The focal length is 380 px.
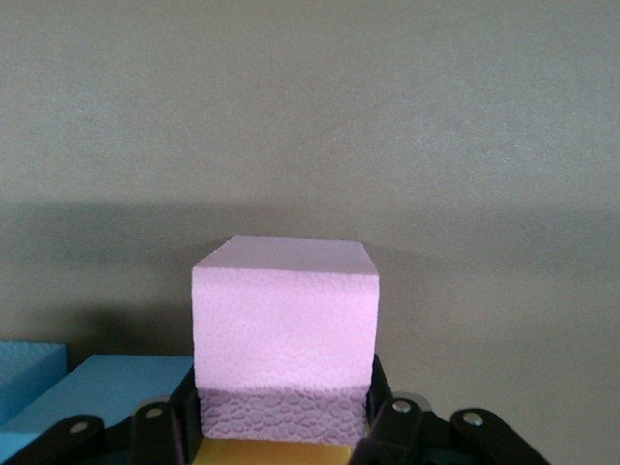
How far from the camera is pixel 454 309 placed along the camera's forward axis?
0.612 feet

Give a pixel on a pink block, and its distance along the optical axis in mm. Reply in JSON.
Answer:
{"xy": [286, 310], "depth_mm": 116}

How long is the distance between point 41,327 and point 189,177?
0.109m

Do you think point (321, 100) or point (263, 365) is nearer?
point (263, 365)

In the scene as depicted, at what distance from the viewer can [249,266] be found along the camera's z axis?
0.118 m

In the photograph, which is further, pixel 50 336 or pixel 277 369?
pixel 50 336

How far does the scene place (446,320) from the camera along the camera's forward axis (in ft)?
0.614

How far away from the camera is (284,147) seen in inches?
6.91

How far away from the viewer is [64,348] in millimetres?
189

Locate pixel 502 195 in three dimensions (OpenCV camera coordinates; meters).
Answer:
(0.091, -0.019, 0.179)

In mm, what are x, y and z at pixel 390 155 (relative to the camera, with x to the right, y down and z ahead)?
(37, -37, 176)

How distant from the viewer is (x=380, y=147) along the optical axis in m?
0.176

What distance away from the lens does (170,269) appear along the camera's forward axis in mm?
183

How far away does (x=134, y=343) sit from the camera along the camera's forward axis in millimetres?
189

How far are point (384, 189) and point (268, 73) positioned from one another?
76 millimetres

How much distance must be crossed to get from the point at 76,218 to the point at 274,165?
100mm

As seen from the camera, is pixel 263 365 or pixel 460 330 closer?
pixel 263 365

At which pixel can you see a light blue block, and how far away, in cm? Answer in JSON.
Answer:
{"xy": [117, 383], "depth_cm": 16.2}

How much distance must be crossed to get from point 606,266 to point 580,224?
2.6cm

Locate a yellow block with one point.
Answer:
(272, 453)
